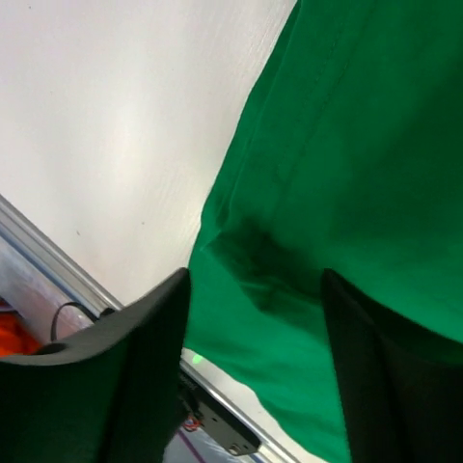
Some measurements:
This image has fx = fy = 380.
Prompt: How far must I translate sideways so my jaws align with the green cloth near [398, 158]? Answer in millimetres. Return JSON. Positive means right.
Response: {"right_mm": 48}

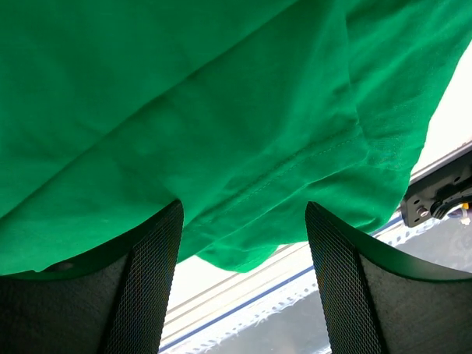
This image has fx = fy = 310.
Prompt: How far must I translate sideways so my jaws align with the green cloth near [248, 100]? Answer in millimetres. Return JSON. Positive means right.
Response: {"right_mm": 3}

